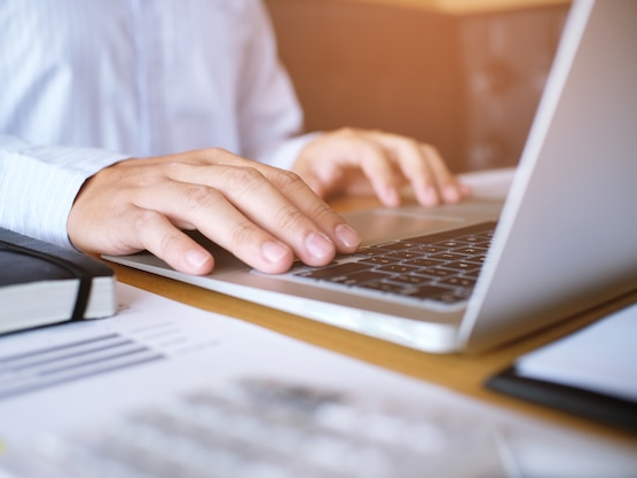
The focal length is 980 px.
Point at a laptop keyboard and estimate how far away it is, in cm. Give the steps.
Position in the image: (415, 265)
Opposite edges: (296, 276), (484, 256)
Apparent span = sqrt((484 - 296)^2 + (276 - 256)^2) = 189 px
True span: about 11.0 cm
Distance = focal length * true span / apparent span = 980 * 11.0 / 189 = 57.0 cm
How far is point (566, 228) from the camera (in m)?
0.476
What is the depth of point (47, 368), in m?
0.462
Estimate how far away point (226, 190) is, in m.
0.609
